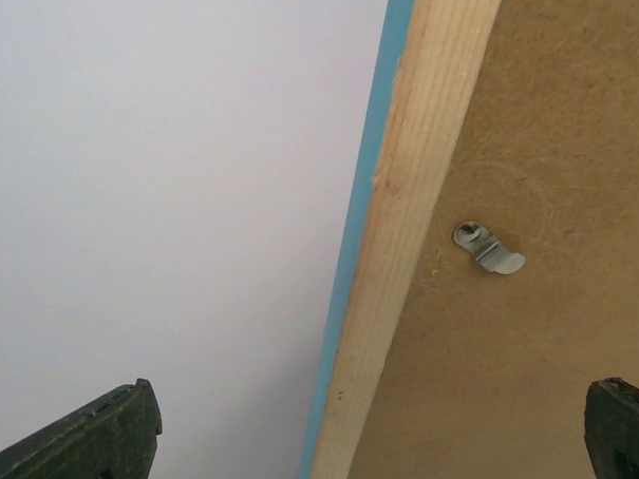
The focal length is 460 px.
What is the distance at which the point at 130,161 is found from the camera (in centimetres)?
42.3

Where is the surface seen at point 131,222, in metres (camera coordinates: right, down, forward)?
(-0.172, -0.016, 0.437)

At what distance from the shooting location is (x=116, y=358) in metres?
0.461

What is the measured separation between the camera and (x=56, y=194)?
40.8cm

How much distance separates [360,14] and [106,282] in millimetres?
364

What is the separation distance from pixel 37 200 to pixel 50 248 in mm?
42

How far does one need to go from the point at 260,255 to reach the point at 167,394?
0.174 metres

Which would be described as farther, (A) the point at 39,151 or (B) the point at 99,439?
(A) the point at 39,151

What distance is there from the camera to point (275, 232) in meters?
0.495

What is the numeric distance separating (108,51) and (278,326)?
314mm

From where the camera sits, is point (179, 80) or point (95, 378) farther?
point (95, 378)

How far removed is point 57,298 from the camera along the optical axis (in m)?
0.429

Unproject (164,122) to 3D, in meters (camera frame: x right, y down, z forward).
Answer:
(-0.139, -0.105, 0.425)

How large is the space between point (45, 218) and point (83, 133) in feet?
0.265

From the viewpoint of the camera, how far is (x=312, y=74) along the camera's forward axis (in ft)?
1.528

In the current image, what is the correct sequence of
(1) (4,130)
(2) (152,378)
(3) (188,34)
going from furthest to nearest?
(2) (152,378) → (3) (188,34) → (1) (4,130)

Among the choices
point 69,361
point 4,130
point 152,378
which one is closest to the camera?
point 4,130

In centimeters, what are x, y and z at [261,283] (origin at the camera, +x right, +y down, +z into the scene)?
(-6.2, 4.8, 50.4)

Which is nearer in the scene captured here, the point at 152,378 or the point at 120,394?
the point at 120,394

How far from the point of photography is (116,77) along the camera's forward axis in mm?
401

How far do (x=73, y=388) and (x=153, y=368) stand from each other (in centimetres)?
7.1

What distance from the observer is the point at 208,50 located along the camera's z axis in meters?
0.423

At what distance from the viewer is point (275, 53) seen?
17.56 inches
